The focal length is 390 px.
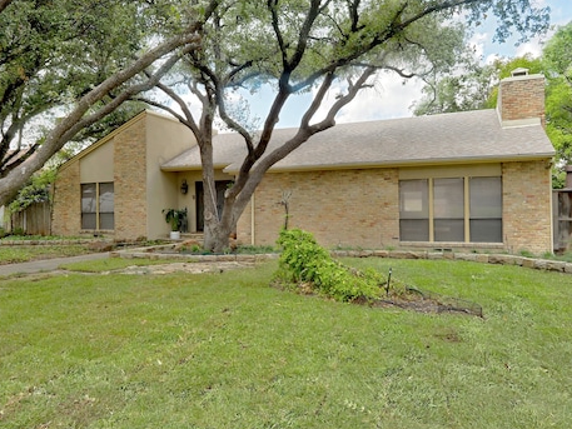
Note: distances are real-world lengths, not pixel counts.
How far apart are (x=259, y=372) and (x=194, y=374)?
1.72 feet

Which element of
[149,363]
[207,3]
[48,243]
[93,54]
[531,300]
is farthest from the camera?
[48,243]

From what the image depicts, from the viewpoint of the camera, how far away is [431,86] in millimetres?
12030

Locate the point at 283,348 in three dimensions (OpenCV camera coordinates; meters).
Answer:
(-0.04, 1.25, 3.73)

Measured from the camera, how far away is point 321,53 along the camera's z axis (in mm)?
10808

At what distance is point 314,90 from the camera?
38.7 feet

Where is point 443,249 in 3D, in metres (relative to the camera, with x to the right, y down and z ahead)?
(4.03, 0.90, 10.81)

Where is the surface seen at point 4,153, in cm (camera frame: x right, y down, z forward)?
(-1175, -256, 1521)

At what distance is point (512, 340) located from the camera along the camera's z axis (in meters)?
4.24

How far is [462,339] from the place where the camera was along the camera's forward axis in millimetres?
4176

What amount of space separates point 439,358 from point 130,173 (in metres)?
13.0

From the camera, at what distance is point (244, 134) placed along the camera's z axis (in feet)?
32.8

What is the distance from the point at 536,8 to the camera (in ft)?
29.5

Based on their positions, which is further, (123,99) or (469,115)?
(469,115)

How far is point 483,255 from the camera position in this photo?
927 cm

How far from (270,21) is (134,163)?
25.9 ft

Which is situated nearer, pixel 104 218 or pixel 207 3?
pixel 207 3

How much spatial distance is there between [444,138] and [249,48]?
239 inches

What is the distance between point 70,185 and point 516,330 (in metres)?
15.5

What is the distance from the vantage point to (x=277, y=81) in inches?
441

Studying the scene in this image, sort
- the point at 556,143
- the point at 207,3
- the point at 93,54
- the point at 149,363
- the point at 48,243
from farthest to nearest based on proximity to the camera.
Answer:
the point at 556,143 > the point at 48,243 > the point at 93,54 > the point at 207,3 > the point at 149,363

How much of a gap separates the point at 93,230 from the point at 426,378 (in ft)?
47.8
